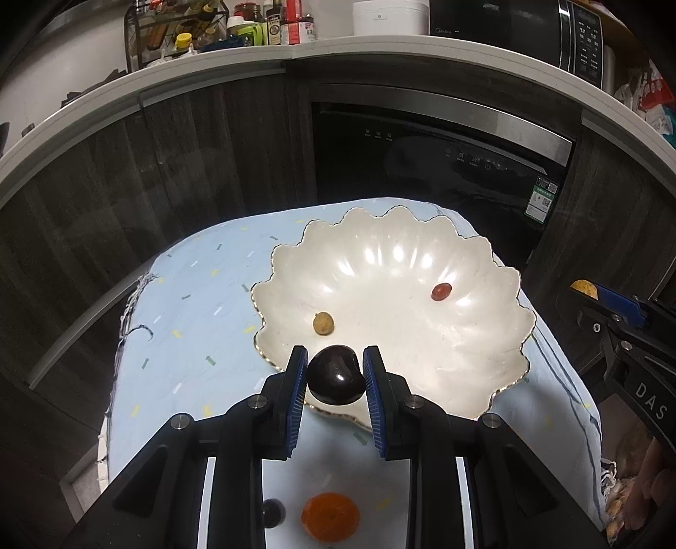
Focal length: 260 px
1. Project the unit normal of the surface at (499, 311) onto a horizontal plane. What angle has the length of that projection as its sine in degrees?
approx. 60 degrees
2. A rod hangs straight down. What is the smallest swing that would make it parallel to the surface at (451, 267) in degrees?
approx. 40 degrees
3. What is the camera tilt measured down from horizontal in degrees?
approx. 44 degrees
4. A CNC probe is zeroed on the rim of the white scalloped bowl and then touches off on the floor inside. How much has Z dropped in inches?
approx. 2.4 inches
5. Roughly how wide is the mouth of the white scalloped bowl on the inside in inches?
approx. 10.7 inches
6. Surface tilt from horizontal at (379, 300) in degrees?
approx. 3 degrees
